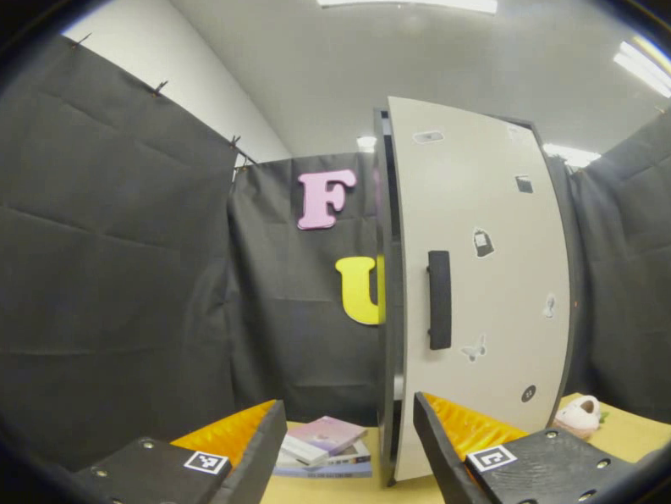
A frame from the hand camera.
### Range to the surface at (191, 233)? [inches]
40.3 in.

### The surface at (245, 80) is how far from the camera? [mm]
Looks like 2127 mm.

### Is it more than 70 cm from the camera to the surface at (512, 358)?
No

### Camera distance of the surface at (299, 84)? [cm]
Estimated at 222.5 cm.

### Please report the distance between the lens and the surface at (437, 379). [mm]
Close to 388 mm.

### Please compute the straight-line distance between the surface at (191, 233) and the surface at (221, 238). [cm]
Roughly 19.9 cm in a straight line.

